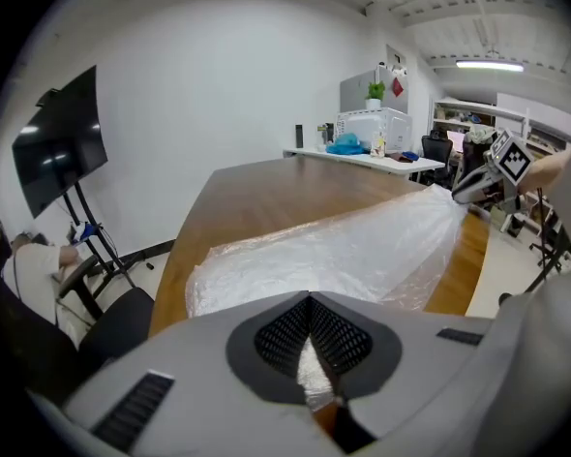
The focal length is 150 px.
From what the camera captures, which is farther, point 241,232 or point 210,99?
point 210,99

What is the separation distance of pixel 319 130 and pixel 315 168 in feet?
1.473

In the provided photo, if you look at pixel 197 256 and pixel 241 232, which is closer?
pixel 197 256

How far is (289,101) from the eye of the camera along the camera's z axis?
102.7cm

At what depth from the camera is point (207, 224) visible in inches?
9.64

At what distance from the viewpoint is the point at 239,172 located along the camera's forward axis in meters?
0.576

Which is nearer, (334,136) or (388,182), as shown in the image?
(388,182)

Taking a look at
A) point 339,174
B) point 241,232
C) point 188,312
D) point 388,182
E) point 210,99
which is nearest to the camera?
point 188,312

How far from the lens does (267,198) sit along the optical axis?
0.304 metres

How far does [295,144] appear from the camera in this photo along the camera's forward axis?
1.256 m

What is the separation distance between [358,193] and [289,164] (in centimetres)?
43.3

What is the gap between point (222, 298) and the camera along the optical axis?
0.432ft

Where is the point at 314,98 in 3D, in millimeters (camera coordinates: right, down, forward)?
(238, -1231, 1062)

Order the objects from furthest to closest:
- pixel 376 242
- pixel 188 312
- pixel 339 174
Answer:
pixel 339 174 → pixel 376 242 → pixel 188 312

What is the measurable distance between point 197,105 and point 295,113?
0.828 metres

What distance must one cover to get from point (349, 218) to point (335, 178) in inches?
8.47

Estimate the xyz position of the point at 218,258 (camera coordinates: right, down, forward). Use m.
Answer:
(-0.083, 0.037, 0.174)

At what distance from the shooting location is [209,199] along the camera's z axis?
346mm

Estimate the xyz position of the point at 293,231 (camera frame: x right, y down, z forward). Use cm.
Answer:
(1.1, 0.5, 20.0)

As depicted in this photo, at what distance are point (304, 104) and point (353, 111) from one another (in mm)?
675

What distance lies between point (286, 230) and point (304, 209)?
64 millimetres

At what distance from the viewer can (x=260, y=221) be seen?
0.232m

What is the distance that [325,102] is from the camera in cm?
110.7
